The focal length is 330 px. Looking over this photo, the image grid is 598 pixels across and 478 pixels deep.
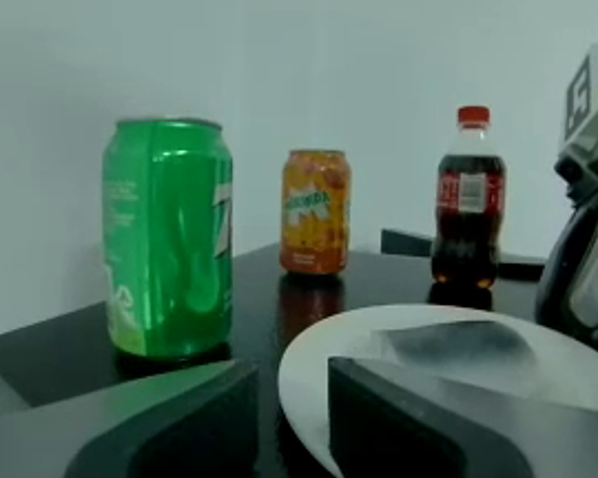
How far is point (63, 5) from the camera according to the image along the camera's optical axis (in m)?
0.190

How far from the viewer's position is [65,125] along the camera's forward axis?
22.3 centimetres

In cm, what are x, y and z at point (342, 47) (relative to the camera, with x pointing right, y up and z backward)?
(9.3, 39.7, -62.5)

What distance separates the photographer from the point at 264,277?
308 mm

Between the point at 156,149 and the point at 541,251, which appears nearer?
the point at 156,149

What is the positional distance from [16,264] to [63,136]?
0.346ft

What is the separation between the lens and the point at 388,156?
0.667 m

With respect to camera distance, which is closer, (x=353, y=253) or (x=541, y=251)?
(x=353, y=253)

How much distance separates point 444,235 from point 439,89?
501 millimetres

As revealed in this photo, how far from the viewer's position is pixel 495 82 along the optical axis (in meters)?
0.629

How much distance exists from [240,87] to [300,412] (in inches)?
22.75

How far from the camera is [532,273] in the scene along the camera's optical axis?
325 mm

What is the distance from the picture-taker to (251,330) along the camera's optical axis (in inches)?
8.03

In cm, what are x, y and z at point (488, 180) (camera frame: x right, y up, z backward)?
(15.9, 4.6, -25.6)

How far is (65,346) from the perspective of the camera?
0.517 ft

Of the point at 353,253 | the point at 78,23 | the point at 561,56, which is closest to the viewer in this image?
the point at 78,23

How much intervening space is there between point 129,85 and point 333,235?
251 millimetres

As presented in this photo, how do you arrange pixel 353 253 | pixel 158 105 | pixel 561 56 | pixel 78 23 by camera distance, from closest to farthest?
1. pixel 78 23
2. pixel 158 105
3. pixel 353 253
4. pixel 561 56

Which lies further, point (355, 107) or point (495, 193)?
point (355, 107)

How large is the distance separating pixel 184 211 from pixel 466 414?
0.406 feet

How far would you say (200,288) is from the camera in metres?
0.150

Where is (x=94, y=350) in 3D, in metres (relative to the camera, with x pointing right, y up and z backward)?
(-0.107, -0.061, -0.158)

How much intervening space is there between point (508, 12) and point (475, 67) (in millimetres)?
179
